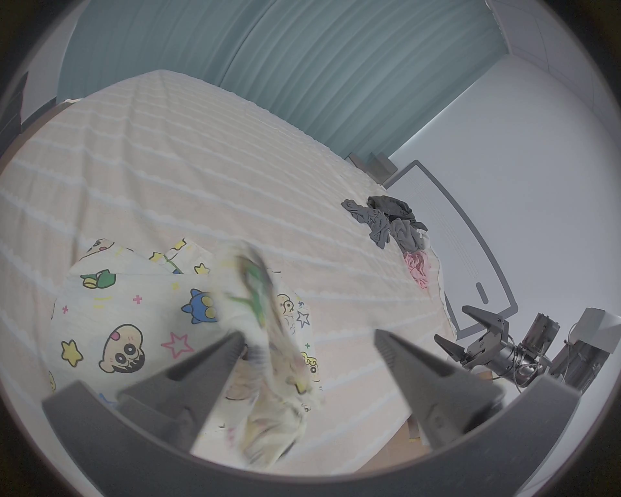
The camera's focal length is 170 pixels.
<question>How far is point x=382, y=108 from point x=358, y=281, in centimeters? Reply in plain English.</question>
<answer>Measured in 3D, the distance from point x=382, y=108 to point x=358, y=281 is 160.8 centimeters.</answer>
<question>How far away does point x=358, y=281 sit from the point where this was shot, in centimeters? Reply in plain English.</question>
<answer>In this image, the depth of point x=358, y=281 is roughly 41.9 centimeters.</answer>
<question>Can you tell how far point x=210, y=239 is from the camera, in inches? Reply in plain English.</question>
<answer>Point x=210, y=239 is at a depth of 9.1 inches.</answer>
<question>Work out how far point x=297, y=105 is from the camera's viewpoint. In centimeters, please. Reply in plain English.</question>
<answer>Seen from the camera, point x=297, y=105 lies at a depth of 105.3 centimeters.</answer>
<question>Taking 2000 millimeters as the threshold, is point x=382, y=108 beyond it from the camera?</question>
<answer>No</answer>
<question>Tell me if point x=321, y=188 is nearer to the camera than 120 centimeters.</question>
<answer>Yes</answer>
